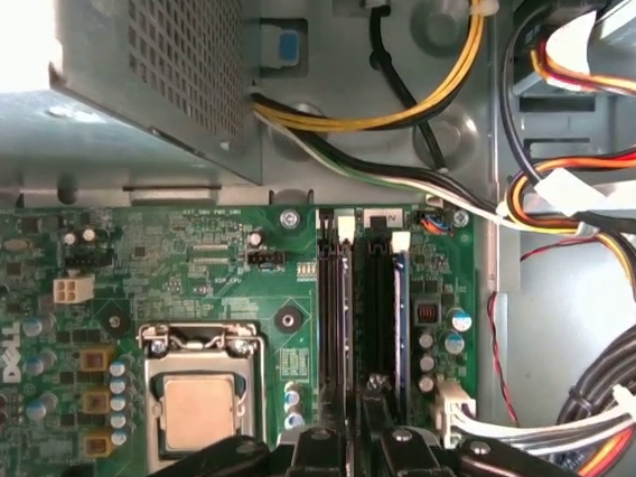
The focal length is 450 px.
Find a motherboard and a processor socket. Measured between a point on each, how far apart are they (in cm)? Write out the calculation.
Motherboard: pixel (204, 268), depth: about 19.0 cm
Processor socket: pixel (199, 398), depth: about 18.5 cm
Difference across the image: about 5.4 cm
Depth difference = 19.0 - 18.5 = 0.5 cm
Straight-line distance = sqrt(difference across the image^2 + depth difference^2) = sqrt(5.4^2 + 0.5^2) = 5.4 cm
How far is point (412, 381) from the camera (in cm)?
18.1
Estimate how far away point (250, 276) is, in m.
0.190
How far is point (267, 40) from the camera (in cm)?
19.7
